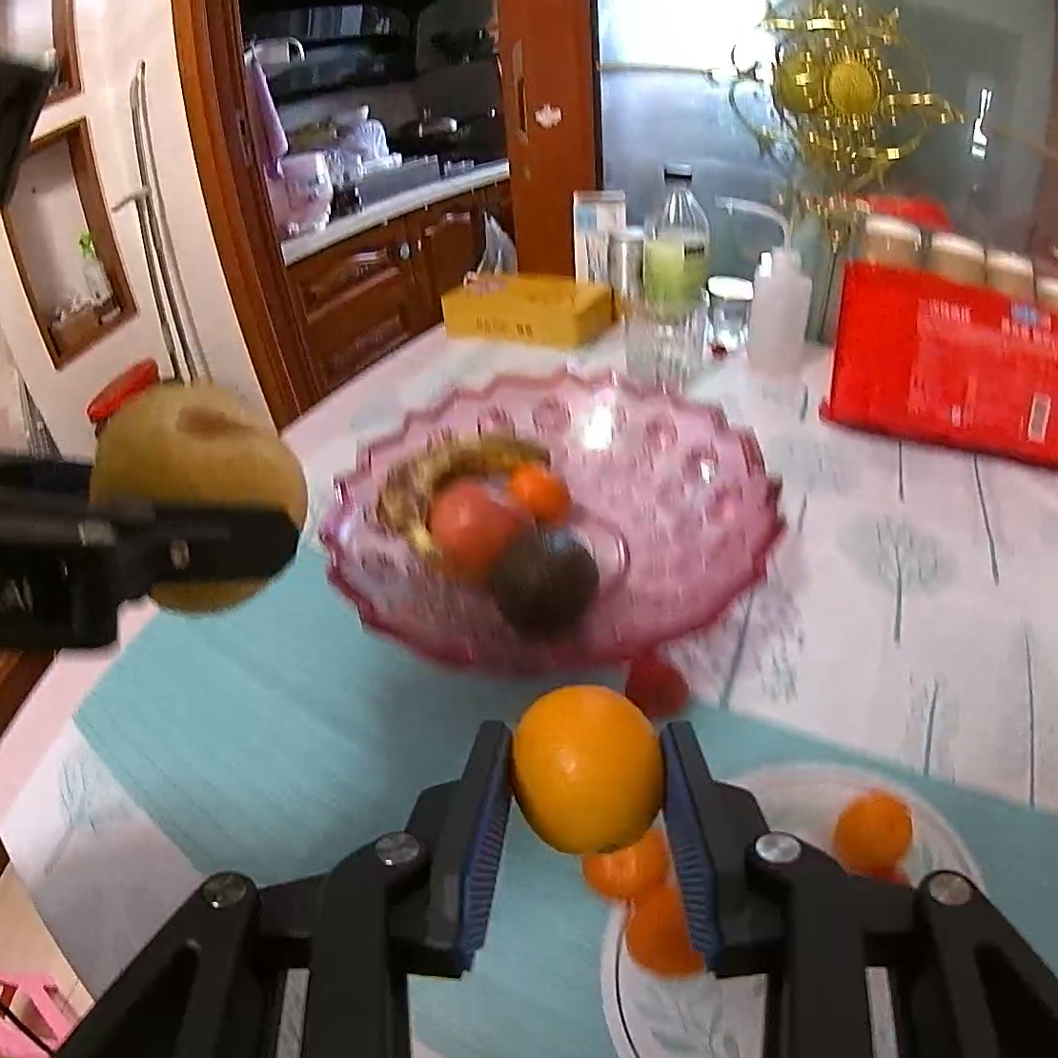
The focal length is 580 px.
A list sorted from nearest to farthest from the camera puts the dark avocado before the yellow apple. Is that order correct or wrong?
wrong

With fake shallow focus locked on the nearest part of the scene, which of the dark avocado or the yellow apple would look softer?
the dark avocado

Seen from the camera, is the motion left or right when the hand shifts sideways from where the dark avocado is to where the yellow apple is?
left

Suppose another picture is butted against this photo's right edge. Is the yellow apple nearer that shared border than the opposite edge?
no

